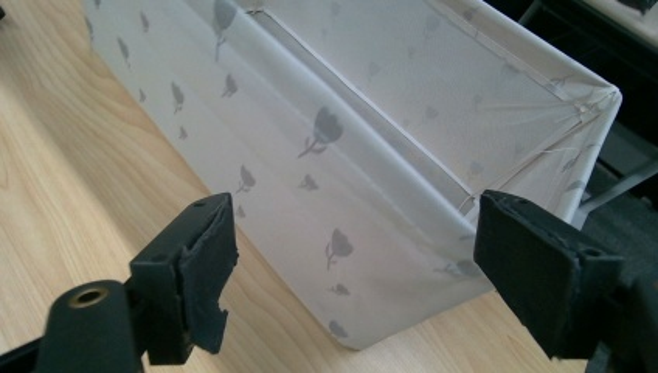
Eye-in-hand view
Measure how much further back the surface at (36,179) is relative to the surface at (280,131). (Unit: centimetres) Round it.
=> 9
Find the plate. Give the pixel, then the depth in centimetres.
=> No plate in this image.
